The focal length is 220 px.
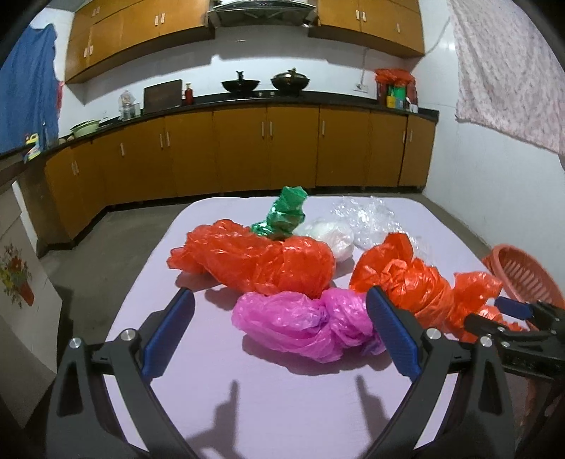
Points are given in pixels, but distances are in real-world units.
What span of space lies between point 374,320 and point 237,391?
12.9cm

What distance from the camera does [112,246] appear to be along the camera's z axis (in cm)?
114.9

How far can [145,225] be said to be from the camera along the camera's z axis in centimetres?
137.4

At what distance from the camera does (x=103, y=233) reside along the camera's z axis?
1.273 meters

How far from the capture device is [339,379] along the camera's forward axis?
148mm

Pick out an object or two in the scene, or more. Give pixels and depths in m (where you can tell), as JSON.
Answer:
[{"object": "lilac table", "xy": [275, 399], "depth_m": 0.135}, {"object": "white bag", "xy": [332, 237], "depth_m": 0.257}, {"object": "long orange bag", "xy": [417, 282], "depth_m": 0.162}, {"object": "green wrapper", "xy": [286, 212], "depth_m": 0.230}, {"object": "flowered cloth", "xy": [509, 71]}, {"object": "pink bag", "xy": [304, 325], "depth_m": 0.144}]

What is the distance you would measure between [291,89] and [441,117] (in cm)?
137.2

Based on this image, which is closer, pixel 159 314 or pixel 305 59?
pixel 159 314

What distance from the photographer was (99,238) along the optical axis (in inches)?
47.75

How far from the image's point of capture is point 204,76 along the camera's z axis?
1543 mm

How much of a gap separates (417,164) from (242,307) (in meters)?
2.076

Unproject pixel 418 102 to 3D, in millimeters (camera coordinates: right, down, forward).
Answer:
(1393, -1308, 1596)

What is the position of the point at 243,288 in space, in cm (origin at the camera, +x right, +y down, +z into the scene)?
(-3.7, 5.6, 20.4)

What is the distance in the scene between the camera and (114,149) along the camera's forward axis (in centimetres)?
127.5

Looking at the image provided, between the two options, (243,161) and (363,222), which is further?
(243,161)

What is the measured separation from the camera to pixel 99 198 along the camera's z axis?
138.4cm

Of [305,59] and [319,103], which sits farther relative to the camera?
[305,59]

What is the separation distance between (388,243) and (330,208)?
8.86 inches
